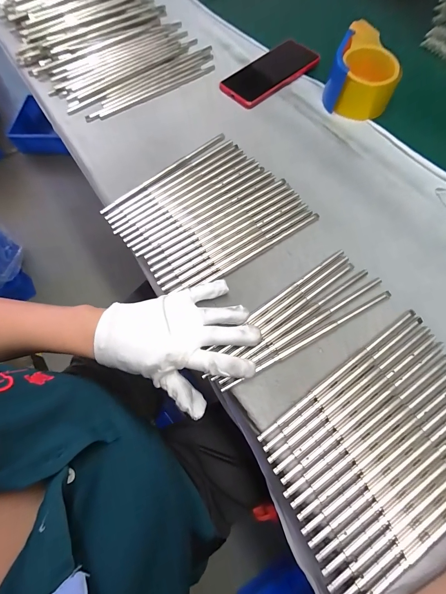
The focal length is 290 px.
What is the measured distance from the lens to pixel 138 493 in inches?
8.26

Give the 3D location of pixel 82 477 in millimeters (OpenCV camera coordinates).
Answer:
(-97, 125, 200)

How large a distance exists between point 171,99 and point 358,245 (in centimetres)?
38.8

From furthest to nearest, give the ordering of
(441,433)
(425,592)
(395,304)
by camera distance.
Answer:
(395,304), (441,433), (425,592)

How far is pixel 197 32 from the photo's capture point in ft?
1.735

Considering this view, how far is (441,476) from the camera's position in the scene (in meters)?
0.254

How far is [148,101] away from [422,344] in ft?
1.735

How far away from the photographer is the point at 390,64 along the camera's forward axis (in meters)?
0.397

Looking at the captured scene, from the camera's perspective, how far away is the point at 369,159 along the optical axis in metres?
0.404

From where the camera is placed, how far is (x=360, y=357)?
11.72 inches

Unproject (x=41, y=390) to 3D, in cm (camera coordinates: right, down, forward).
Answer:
(-14.7, 7.6, 23.4)

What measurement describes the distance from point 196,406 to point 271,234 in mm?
219

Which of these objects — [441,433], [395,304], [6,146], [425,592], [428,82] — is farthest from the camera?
[6,146]

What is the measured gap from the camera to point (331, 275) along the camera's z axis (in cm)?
33.5

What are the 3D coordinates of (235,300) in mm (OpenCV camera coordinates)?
(15, 4, 330)

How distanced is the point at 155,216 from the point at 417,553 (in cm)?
43.0

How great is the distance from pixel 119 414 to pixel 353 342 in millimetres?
246

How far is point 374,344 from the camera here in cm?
30.1

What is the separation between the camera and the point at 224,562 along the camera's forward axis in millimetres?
860

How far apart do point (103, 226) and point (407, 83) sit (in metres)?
1.341

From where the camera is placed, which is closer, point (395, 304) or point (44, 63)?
point (395, 304)

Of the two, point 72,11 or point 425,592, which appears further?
point 72,11
